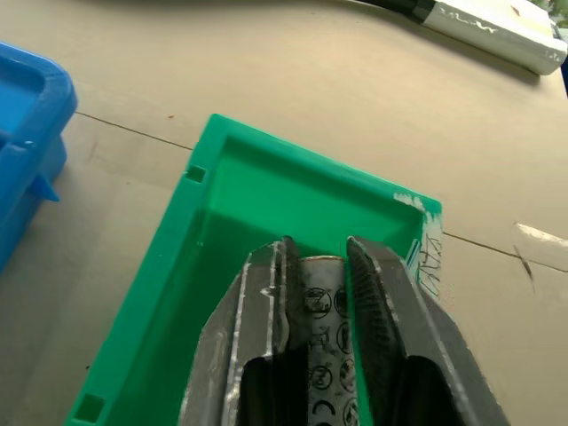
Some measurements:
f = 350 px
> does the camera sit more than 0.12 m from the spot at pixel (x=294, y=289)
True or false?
False.
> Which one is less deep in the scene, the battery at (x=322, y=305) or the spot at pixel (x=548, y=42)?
The battery at (x=322, y=305).
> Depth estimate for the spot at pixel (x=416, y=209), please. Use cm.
~15.8 cm.
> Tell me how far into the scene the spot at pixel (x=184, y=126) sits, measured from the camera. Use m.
~0.229 m.
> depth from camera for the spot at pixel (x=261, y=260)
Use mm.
~80 mm.
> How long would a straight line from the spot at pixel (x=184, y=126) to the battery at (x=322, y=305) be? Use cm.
~17.8 cm.
